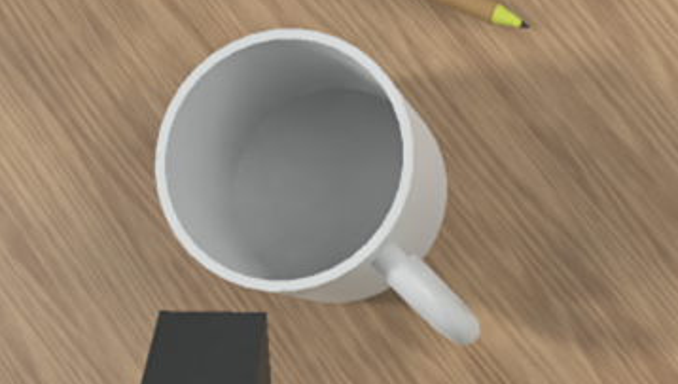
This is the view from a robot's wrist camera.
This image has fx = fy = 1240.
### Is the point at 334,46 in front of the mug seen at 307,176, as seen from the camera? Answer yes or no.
yes

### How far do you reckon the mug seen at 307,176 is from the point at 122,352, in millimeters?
94 millimeters

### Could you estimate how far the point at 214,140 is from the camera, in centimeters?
42.6 centimeters

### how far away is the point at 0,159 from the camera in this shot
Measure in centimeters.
48.1 centimeters

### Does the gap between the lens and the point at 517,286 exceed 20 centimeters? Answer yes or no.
yes

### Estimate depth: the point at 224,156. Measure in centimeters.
43.9 centimeters

